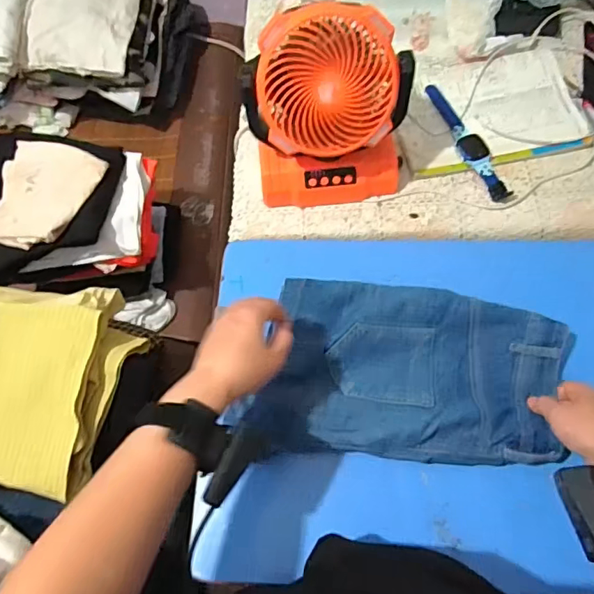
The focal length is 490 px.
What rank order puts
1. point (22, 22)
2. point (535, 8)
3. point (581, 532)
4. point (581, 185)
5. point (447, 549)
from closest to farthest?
point (581, 532) → point (447, 549) → point (581, 185) → point (535, 8) → point (22, 22)

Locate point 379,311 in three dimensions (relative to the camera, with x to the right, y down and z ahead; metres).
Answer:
(0.096, 0.017, 0.571)

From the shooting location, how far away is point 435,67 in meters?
0.787

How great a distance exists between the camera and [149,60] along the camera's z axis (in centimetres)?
107.7

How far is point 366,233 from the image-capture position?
2.251ft

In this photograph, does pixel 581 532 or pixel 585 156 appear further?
pixel 585 156

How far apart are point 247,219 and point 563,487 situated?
0.495 meters

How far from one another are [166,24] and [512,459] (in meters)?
1.164

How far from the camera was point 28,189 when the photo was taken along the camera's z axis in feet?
2.701

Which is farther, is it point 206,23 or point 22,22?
point 206,23

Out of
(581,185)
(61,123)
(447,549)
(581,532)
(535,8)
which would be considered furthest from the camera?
(61,123)

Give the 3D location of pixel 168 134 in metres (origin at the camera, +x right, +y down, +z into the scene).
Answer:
(-0.317, -0.402, 1.223)

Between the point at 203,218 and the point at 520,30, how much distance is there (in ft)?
2.297

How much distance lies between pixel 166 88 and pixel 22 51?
0.312m

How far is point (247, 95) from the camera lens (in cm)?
55.7

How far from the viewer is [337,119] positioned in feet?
1.888

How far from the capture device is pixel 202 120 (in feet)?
3.983

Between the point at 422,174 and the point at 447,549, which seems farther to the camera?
the point at 422,174

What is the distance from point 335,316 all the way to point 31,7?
3.224 ft

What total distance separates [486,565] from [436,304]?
27.0 cm

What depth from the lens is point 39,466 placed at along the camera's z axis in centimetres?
53.6

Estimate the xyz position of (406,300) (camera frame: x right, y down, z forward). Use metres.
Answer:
(0.128, 0.004, 0.572)

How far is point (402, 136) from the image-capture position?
28.55 inches
